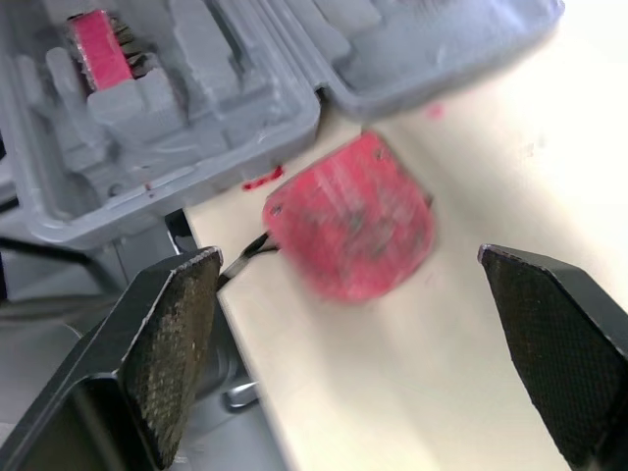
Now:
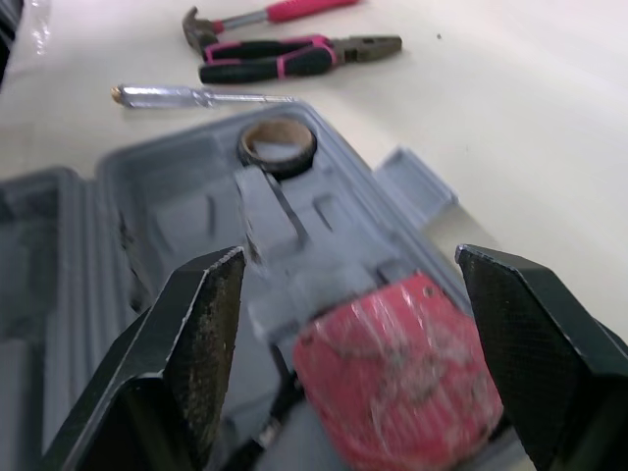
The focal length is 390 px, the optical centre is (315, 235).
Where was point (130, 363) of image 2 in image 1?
on the gripper
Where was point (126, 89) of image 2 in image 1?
out of view
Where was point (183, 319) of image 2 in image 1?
on the gripper
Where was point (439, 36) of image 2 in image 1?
out of view
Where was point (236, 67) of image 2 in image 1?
out of view
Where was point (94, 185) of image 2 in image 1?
out of view
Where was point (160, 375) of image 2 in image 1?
on the gripper
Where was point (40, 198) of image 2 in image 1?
out of view
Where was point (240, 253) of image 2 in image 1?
on the gripper
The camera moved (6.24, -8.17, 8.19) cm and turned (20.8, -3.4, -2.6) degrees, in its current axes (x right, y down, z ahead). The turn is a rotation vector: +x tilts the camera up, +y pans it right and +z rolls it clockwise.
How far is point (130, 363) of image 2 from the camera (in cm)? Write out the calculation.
Match in image 1: it moves with the camera, so can't triangulate
Depth ≈ 5.8 cm
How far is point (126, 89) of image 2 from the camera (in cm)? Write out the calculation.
Match in image 1: out of view, so can't triangulate
Depth ≈ 26.9 cm
